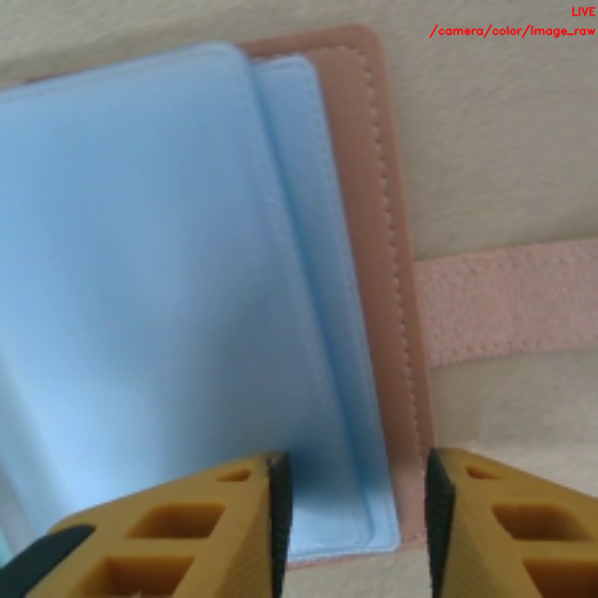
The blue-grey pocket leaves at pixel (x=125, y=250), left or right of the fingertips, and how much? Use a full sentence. The left/right gap between the gripper fingers and the blue-grey pocket leaves at pixel (x=125, y=250) measures 4.2 cm to the left.
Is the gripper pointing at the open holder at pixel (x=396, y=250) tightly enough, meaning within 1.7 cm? No
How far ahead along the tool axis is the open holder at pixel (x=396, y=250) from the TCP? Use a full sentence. Only counting the approach direction, the open holder at pixel (x=396, y=250) is forward of the fingertip plane by 1.7 cm.
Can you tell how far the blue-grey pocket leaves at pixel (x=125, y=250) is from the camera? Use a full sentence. Judging by eye, the blue-grey pocket leaves at pixel (x=125, y=250) are 8.7 cm from the camera.
